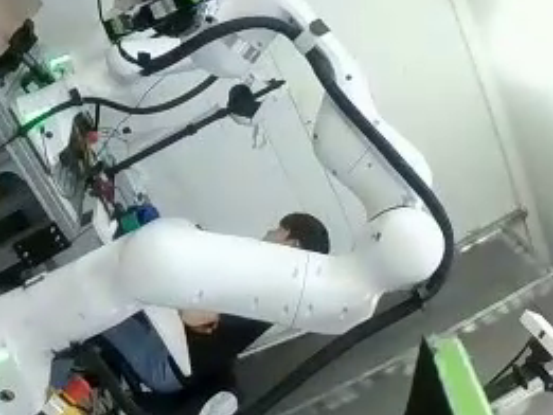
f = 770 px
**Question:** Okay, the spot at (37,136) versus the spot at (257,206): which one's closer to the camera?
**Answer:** The spot at (37,136)

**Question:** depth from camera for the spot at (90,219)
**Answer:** 2.21 m

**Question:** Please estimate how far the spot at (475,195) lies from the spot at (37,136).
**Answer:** 2.89 m

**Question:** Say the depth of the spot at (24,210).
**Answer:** 2.19 m

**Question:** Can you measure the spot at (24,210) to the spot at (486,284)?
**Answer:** 2.69 m

